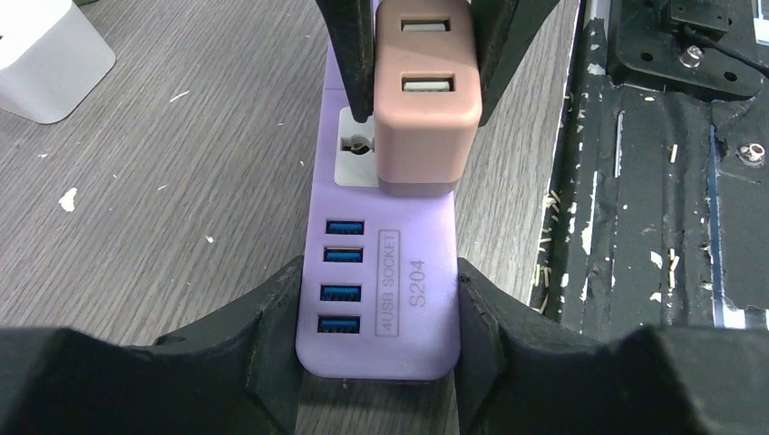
- Fingers closer to the white adapter at x=57, y=56 or the purple power strip at x=388, y=340?
- The purple power strip sits closer.
